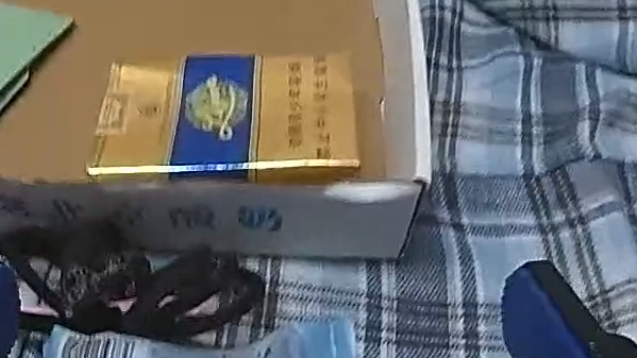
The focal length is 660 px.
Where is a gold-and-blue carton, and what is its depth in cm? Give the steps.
Pixel: (201, 116)
Opposite edges: (98, 118), (355, 118)
Size in the image = 355 - 98 = 257 px
Actual size: about 8.5 cm
Depth = focal length * actual size / size in the image = 660 * 8.5 / 257 = 21.8 cm
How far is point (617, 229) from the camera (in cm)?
18.9
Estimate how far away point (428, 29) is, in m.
0.268
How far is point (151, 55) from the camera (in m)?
0.262
